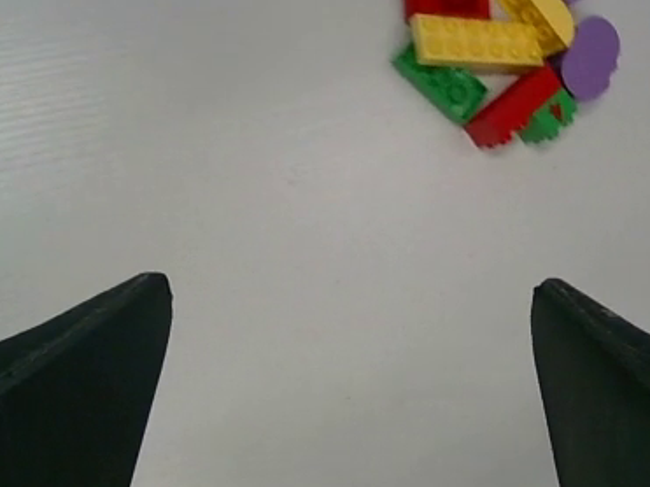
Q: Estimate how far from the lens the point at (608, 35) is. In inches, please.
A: 18.3 in, roughly.
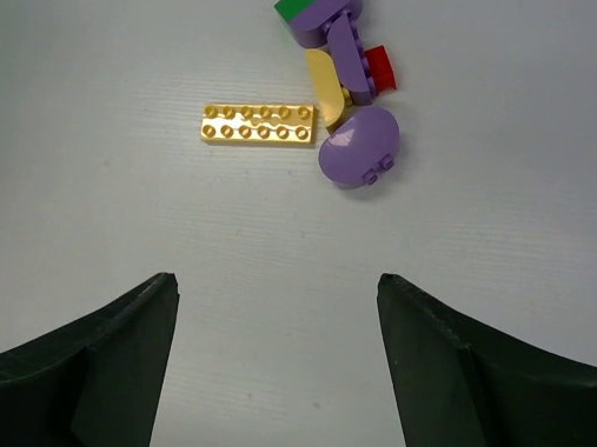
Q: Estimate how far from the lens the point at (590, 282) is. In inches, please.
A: 12.5 in, roughly.
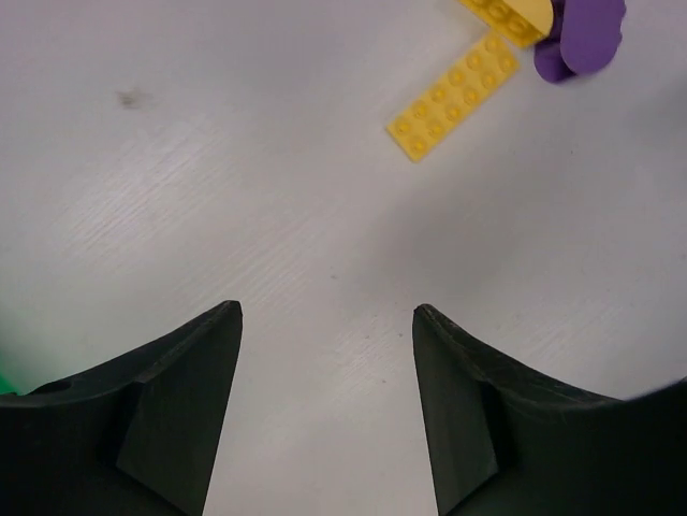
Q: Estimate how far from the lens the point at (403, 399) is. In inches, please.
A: 13.0 in, roughly.
